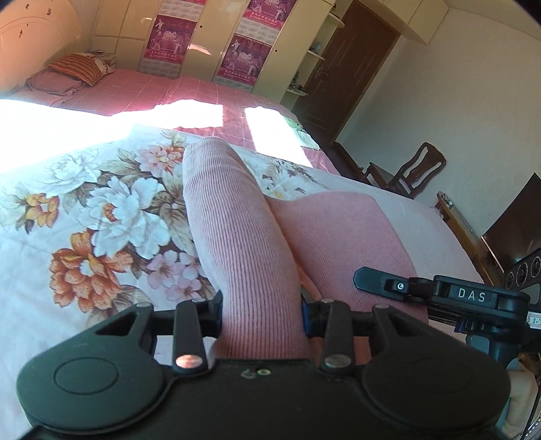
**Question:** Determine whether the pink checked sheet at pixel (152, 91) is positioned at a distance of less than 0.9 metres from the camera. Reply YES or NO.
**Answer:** NO

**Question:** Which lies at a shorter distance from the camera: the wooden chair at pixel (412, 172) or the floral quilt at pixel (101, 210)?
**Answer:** floral quilt

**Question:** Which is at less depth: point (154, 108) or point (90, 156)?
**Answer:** point (90, 156)

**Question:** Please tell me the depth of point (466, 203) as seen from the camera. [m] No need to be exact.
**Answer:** 1.7

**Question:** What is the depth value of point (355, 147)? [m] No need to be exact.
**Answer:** 3.2

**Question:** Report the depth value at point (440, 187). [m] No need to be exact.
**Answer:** 2.0

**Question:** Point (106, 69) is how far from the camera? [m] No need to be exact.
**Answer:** 1.2

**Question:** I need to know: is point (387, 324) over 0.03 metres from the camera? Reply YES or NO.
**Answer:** YES

